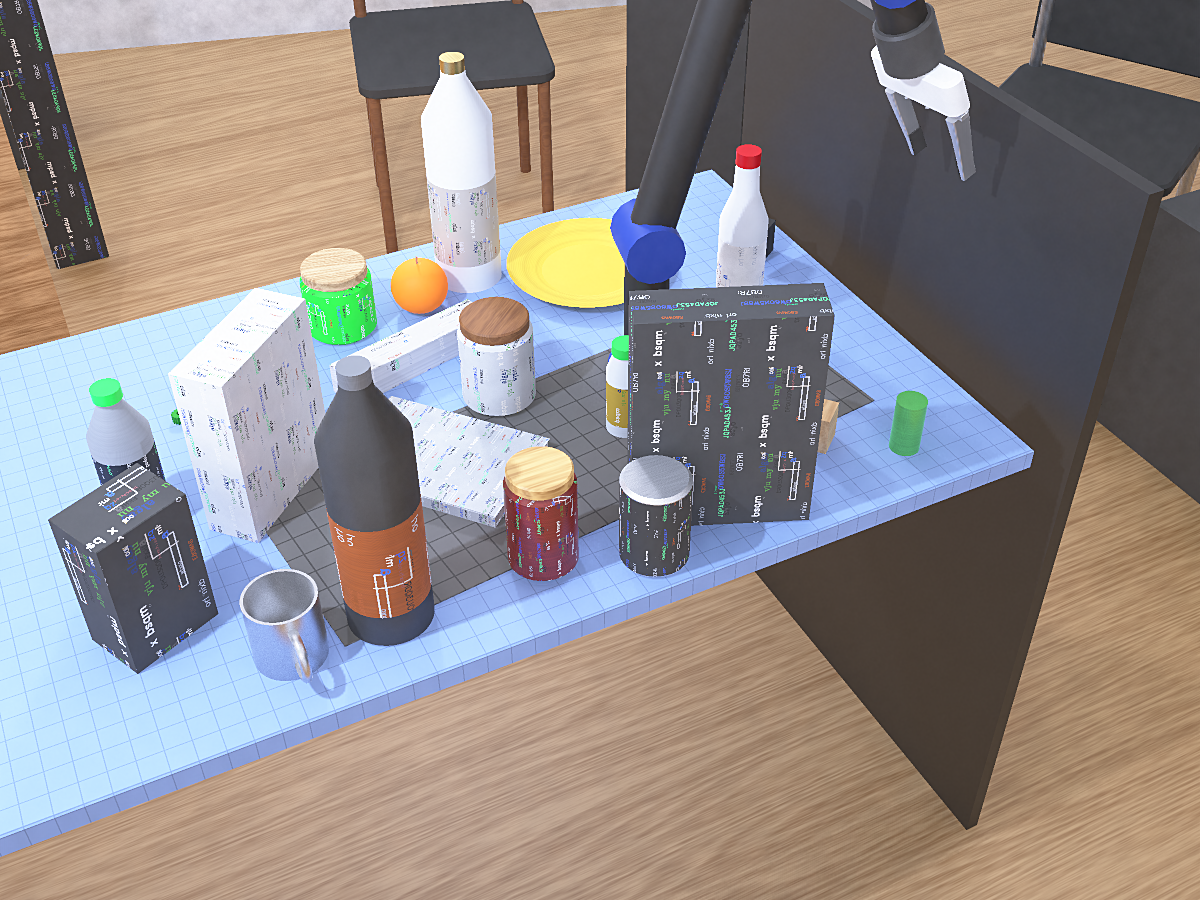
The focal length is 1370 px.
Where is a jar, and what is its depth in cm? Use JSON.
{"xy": [541, 513], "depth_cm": 134.2}
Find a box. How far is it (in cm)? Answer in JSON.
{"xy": [732, 393], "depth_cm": 135.7}
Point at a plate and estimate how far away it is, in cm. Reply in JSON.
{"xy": [569, 263], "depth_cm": 186.4}
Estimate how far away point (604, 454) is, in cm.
156.3
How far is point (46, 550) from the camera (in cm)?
145.3
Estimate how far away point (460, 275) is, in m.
1.80
